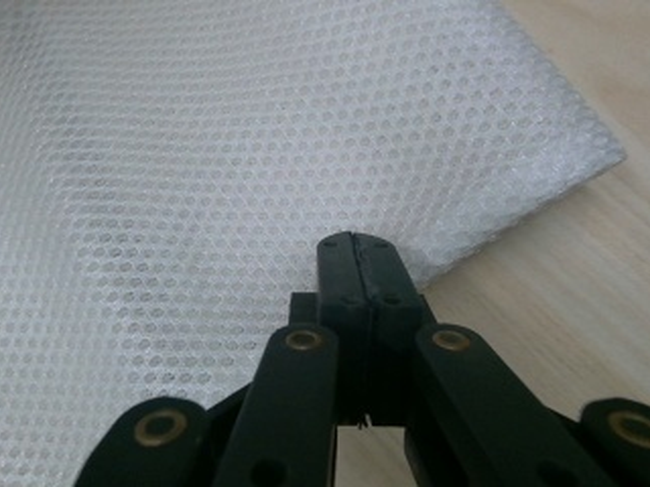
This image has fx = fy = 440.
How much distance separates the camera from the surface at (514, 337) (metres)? 0.11 metres
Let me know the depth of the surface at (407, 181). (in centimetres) 10 centimetres
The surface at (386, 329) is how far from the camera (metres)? 0.07 metres
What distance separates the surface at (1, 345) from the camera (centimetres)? 11 centimetres
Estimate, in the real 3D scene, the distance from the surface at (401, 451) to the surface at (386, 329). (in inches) 2 inches
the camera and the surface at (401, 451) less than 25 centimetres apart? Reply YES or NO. YES
